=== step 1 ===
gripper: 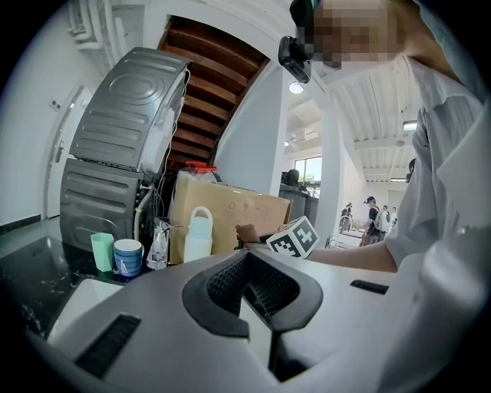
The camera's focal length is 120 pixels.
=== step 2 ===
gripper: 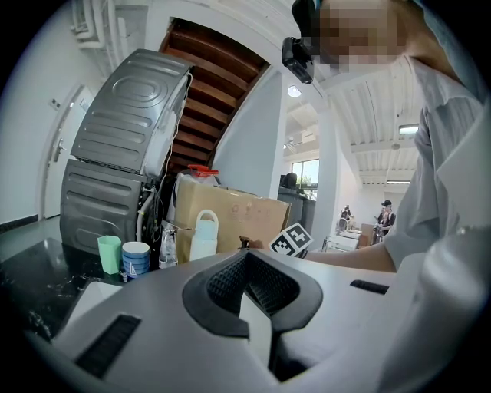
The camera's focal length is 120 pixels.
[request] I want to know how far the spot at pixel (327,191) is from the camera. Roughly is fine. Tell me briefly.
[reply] Approximately 1257 mm.
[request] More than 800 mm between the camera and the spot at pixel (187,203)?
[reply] no
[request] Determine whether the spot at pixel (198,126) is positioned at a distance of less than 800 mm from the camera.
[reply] no
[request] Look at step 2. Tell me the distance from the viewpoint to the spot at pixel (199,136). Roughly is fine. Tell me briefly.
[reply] Estimated at 1853 mm.
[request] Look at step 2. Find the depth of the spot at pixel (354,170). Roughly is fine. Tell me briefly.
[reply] Roughly 2894 mm.
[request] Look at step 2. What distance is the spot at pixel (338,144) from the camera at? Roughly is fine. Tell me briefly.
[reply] 1277 mm from the camera.
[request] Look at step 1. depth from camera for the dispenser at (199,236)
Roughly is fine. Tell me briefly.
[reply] Maybe 312 mm.
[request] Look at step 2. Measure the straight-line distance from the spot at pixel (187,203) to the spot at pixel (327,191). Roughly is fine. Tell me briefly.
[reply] Close to 1491 mm.
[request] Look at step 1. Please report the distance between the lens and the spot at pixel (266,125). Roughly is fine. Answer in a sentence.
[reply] The spot at pixel (266,125) sits about 1024 mm away.
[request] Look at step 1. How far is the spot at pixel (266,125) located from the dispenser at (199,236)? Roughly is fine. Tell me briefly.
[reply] ~1117 mm
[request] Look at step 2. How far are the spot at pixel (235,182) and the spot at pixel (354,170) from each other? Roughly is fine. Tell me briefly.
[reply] Around 3932 mm.
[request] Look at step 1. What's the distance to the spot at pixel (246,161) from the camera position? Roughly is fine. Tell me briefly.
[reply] 1221 mm, roughly.
